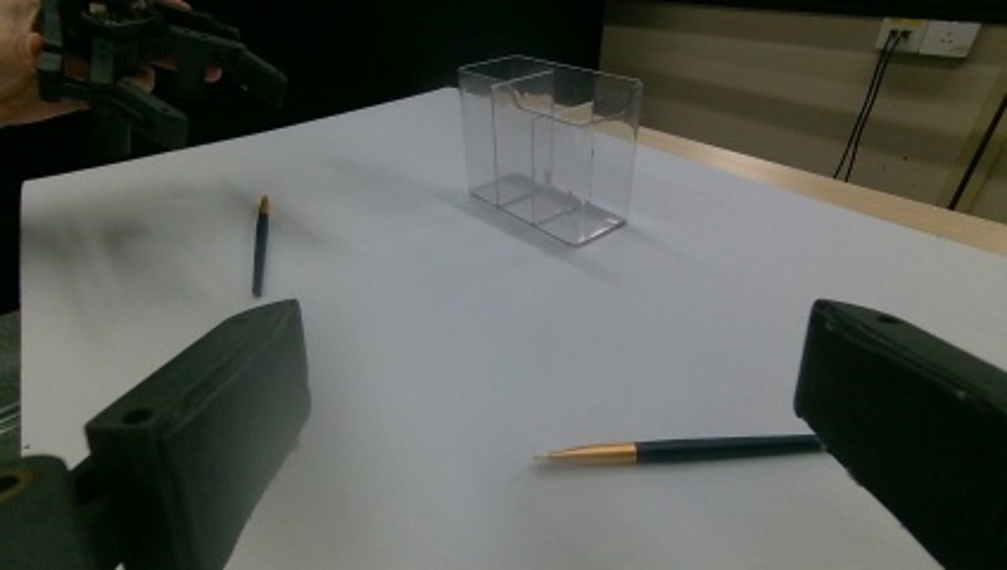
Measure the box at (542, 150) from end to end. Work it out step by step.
Actual span ≈ 12.2 cm
Edges: (534, 225), (552, 62)
Span in pixels = √((552 - 534)² + (225 - 62)²) = 164 px
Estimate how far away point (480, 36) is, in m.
1.19
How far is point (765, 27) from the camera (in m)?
1.30
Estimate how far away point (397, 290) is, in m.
0.32
